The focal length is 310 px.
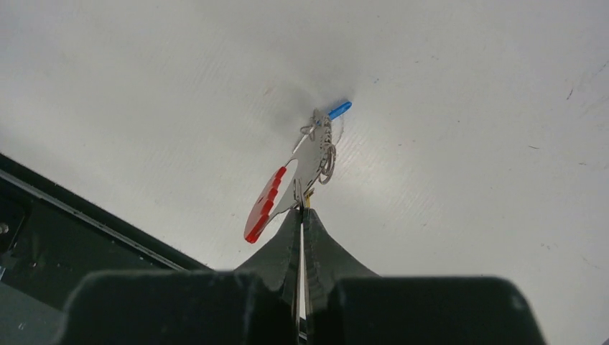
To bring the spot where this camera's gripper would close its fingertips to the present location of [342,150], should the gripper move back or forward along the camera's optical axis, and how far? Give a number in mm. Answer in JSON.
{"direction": "forward", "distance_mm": 211}

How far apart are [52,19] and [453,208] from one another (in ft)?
1.621

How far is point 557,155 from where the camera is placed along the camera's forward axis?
14.40 inches

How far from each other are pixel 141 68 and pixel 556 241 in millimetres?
542

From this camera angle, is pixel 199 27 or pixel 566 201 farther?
pixel 566 201

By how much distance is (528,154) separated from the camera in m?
0.365

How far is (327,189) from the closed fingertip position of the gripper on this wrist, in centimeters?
22.5

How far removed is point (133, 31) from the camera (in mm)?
325

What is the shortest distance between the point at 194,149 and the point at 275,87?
0.117 meters

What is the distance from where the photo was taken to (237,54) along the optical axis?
333 millimetres

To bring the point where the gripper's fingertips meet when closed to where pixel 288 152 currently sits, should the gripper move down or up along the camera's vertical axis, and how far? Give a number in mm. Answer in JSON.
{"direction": "up", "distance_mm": 44}

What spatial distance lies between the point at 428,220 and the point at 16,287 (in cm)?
53.4

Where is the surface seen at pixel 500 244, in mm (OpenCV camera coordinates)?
(251, 89, 394)

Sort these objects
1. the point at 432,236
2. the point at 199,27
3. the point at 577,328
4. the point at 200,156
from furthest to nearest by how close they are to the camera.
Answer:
the point at 577,328 > the point at 432,236 > the point at 200,156 > the point at 199,27

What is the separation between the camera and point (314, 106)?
0.348m

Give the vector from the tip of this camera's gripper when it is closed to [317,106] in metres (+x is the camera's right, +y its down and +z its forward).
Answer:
(0.015, -0.094, 0.199)

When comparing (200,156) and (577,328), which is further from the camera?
(577,328)

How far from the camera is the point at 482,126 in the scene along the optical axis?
356 mm

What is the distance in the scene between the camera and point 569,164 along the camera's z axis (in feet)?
1.208

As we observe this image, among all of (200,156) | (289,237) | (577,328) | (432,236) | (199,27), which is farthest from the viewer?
(577,328)

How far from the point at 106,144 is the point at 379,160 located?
0.317 meters

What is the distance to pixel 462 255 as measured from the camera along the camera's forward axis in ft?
1.303

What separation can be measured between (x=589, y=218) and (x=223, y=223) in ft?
1.501

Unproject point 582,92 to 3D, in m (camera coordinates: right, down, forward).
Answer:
(0.314, -0.094, 0.348)

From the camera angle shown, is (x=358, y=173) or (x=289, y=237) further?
(x=358, y=173)

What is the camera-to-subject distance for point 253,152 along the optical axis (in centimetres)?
36.0

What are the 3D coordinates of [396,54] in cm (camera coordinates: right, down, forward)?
(10.0, -13.0, 33.5)
